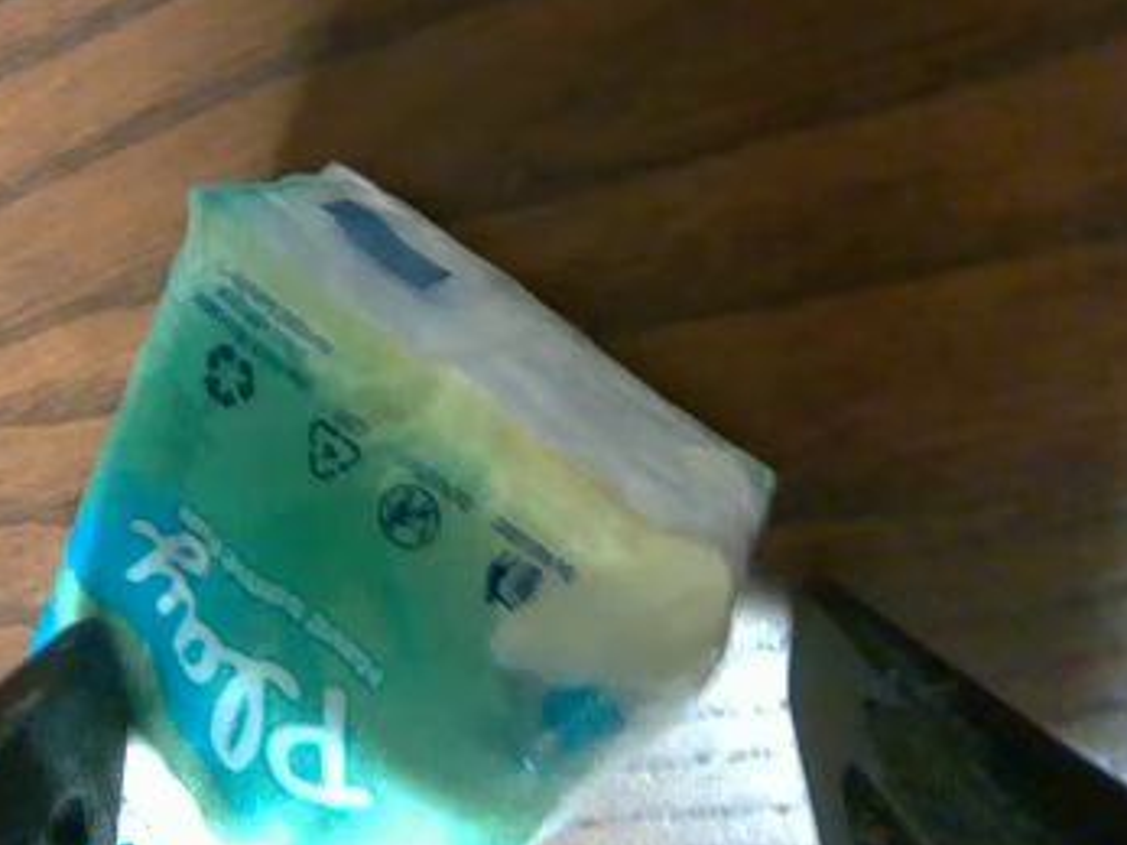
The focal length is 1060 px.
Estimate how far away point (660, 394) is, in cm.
9.7
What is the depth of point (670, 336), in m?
0.095
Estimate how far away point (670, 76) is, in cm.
8.9
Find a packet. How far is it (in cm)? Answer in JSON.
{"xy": [414, 534], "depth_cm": 7.6}
